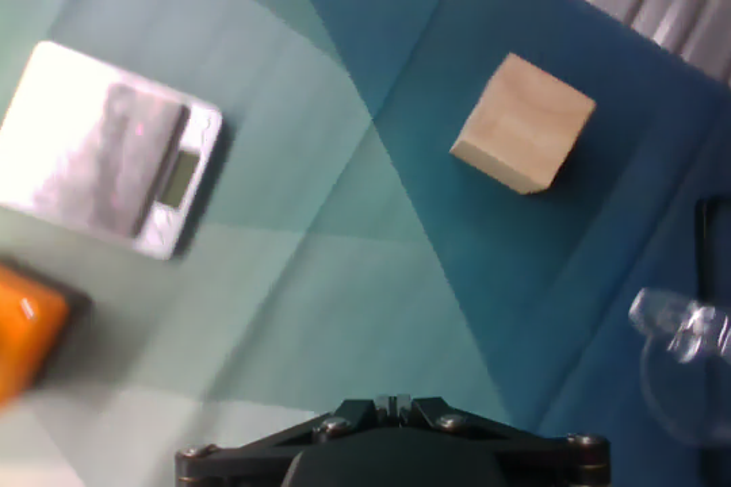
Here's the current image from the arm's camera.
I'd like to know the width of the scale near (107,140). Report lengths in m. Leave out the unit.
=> 0.125
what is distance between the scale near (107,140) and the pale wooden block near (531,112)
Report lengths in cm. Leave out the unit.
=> 26.4
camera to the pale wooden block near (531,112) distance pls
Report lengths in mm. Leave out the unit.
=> 361
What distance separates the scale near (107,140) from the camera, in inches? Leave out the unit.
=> 15.3
